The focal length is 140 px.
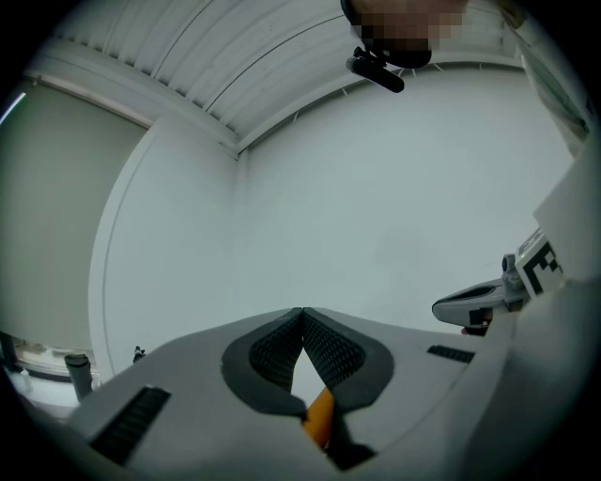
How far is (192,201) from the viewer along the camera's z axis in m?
0.945

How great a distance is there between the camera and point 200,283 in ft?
2.854

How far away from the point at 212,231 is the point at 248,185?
59.0cm

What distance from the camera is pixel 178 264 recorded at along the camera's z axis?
30.44 inches

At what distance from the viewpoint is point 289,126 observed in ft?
4.090

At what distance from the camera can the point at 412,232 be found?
22.89 inches

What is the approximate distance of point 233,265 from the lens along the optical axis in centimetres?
112.7

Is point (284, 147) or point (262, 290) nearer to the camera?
point (262, 290)

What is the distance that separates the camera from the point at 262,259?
3.337ft

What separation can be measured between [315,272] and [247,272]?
1.896 ft

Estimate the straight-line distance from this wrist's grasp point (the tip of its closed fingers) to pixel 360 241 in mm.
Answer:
674

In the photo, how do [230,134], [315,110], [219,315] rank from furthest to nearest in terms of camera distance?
[230,134]
[315,110]
[219,315]

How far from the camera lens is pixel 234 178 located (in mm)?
1388

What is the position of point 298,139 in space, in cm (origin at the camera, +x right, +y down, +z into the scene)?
(-2.3, -91.4, 113.0)

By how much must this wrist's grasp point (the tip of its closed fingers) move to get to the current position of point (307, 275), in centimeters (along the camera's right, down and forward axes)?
(3.2, 15.8, 70.9)

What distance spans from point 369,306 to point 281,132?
170.3 cm

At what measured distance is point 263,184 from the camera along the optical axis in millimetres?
1219

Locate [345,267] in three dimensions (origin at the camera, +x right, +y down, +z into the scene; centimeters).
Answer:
(23.5, 14.5, 72.2)

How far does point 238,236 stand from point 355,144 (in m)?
1.162

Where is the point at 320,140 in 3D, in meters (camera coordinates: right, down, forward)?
(0.161, -0.801, 0.996)

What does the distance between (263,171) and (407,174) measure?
1.180 meters

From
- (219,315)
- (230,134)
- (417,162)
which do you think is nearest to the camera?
(417,162)

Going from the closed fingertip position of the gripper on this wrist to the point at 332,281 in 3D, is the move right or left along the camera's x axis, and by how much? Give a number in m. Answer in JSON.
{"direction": "right", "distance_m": 0.166}

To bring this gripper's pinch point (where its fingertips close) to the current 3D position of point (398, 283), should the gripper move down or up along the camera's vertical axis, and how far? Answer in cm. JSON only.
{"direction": "down", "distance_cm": 15.0}

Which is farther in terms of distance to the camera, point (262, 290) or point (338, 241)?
point (262, 290)

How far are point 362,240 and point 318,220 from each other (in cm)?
28.8

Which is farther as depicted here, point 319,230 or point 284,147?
point 284,147
